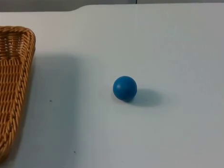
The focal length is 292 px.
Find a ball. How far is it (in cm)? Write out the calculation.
Position in the image: (125, 88)
Edge pixels: (113, 84), (137, 92)
Apparent size = √((137 - 113)² + (92 - 84)²) = 25 px
Real size ≈ 4.3 cm
Depth = focal length × real size / apparent size = 292 × 4.3 / 25 = 50.2 cm
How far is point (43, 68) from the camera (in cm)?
58.8
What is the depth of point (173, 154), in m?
0.453
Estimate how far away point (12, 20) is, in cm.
70.1
